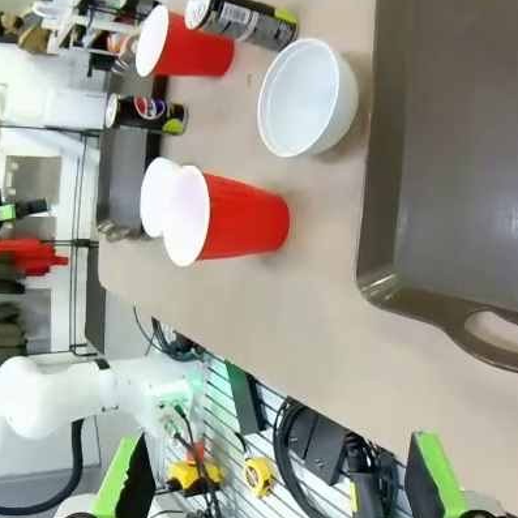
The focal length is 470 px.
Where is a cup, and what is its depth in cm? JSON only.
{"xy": [218, 217], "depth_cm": 42.0}
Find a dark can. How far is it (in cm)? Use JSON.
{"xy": [215, 11], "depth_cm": 40.3}
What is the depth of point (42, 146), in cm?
334.9
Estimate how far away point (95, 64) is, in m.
2.973
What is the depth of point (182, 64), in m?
0.542
